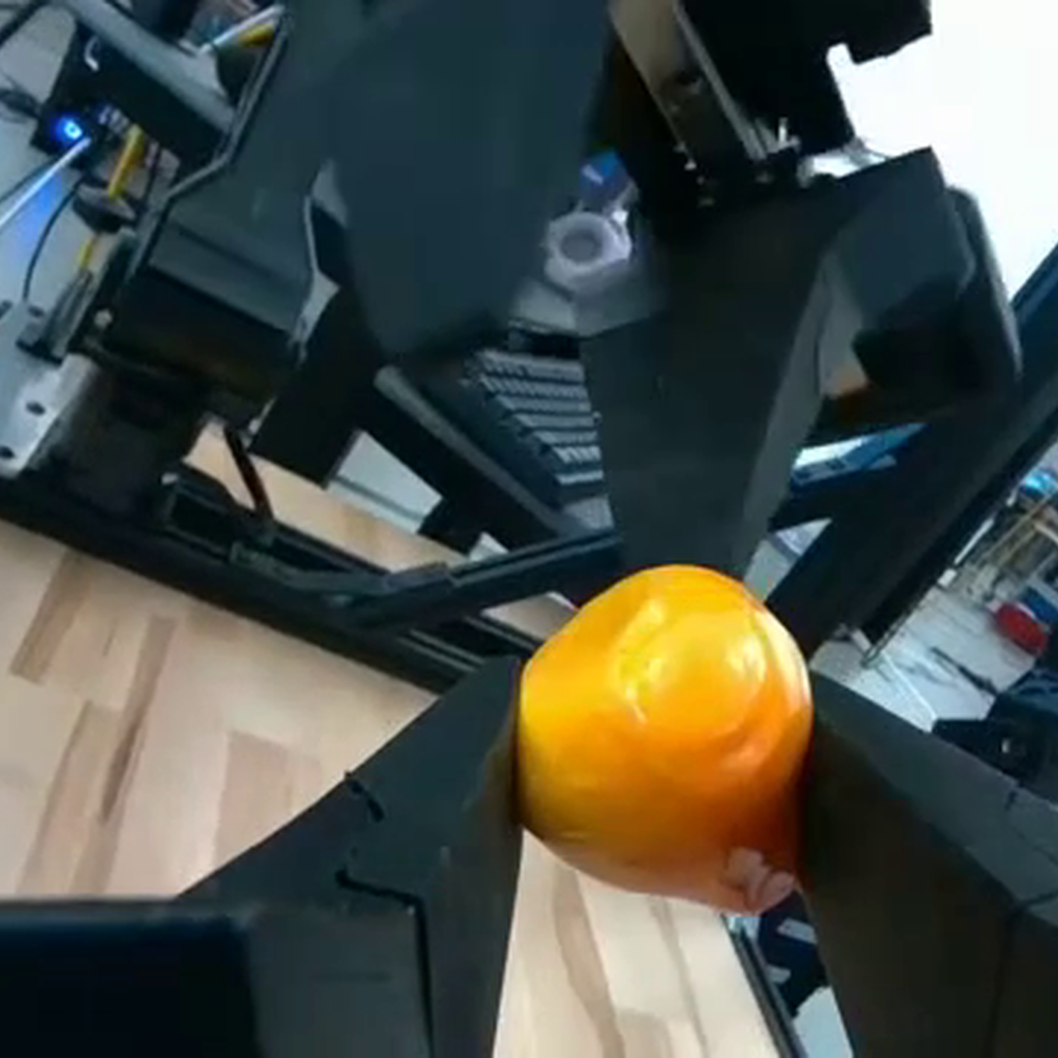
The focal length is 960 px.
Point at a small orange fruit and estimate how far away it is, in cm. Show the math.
Location: (662, 706)
Edges: (645, 888), (681, 570)
Size in the image = √((681 - 645)² + (888 - 570)²) = 320 px
Physical size ≈ 3.0 cm
Distance = focal length · physical size / size in the image = 960 · 3.0 / 320 = 9.0 cm
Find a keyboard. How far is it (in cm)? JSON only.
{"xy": [512, 395], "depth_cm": 72.6}
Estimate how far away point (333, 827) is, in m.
0.068
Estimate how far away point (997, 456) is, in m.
0.510
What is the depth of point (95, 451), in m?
0.424
